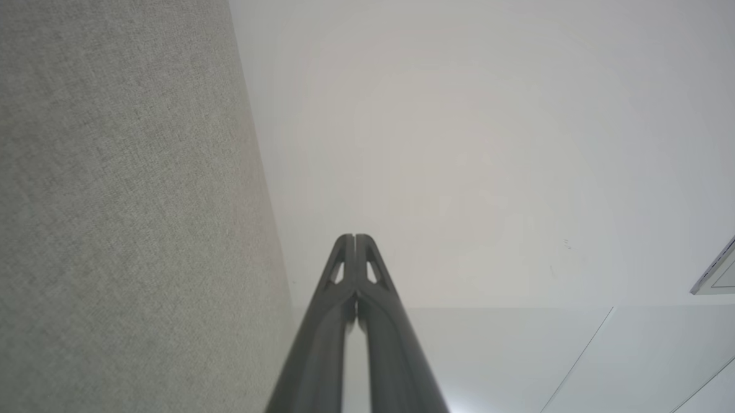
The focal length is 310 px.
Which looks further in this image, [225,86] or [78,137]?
[225,86]

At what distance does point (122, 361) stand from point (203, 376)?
0.09 meters

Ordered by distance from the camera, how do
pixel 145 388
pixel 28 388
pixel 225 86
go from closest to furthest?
pixel 28 388 < pixel 145 388 < pixel 225 86

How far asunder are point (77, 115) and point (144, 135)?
1.60 inches

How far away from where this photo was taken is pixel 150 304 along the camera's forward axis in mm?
176

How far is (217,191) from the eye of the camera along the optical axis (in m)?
0.25

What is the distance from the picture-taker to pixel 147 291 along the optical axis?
17.3cm

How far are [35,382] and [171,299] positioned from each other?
0.262ft

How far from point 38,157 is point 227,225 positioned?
0.516 ft

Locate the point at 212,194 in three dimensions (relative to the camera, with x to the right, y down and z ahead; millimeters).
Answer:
(-126, -10, 243)

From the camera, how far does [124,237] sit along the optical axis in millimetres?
157

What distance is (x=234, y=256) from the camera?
282 millimetres

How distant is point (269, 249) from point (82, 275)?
242mm

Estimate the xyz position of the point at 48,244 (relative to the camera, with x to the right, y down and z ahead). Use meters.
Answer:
(-0.135, 0.017, 0.119)

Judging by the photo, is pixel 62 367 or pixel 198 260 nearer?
pixel 62 367

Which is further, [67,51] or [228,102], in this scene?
[228,102]

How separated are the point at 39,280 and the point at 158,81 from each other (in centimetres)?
12.6

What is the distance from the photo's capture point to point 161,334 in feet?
0.60

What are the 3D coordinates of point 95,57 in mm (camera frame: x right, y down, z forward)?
(-133, -73, 136)

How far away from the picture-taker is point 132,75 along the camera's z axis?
0.16 metres

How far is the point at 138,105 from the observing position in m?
0.16

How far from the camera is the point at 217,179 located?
251mm

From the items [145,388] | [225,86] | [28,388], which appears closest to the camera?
[28,388]
